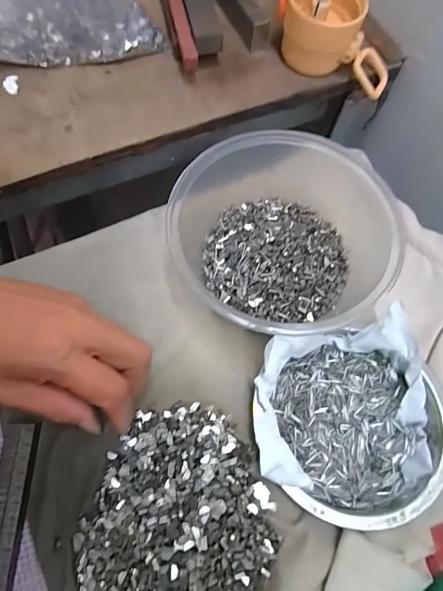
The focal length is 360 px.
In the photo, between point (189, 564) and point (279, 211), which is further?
point (279, 211)

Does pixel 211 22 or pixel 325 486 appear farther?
pixel 211 22

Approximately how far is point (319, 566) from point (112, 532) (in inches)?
4.76

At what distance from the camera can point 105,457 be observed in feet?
0.753

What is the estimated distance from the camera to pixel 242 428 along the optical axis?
0.785 ft

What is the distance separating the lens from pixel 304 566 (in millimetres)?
203

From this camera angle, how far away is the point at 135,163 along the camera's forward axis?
0.346 m

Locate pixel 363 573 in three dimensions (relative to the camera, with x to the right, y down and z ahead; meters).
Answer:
(0.078, 0.152, 0.196)

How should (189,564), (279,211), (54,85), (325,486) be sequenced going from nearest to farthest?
(189,564) < (325,486) < (279,211) < (54,85)

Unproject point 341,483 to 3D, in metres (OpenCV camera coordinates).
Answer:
(0.075, 0.118, 0.226)

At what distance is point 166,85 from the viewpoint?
1.040 feet

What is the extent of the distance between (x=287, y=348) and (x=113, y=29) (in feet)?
1.023

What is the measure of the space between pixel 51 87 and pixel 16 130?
5.4cm

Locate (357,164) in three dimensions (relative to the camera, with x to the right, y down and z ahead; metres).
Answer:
(0.092, -0.089, 0.243)

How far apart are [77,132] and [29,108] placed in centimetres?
5.2

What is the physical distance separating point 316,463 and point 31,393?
0.177 m

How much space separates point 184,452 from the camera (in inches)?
8.81

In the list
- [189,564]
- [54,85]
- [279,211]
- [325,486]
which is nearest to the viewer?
[189,564]

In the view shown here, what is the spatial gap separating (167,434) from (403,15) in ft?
1.752

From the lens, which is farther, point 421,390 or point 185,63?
point 185,63

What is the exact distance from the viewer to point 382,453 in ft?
0.765

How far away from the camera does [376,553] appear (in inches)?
7.88

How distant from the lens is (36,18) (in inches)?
12.33
